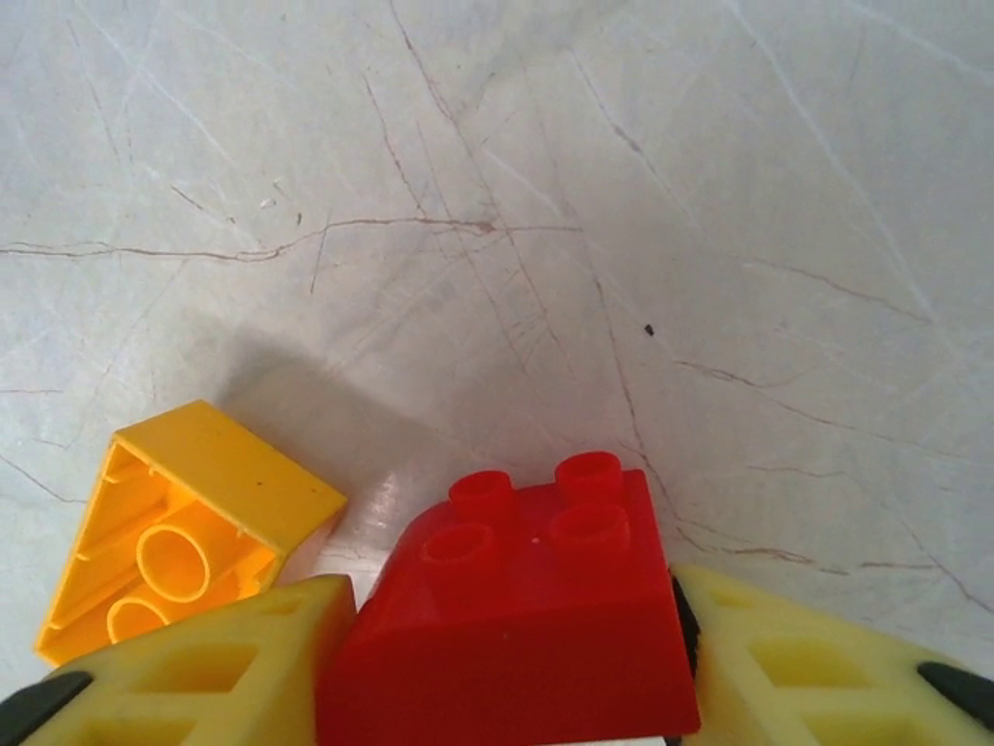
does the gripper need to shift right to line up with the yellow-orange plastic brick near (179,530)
No.

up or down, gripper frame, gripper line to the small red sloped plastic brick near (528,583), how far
Up: 1.9 cm.

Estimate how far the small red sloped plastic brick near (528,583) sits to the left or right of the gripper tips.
Right: 0.3 cm.

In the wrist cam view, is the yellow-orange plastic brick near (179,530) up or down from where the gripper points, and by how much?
Up: 1.1 cm.

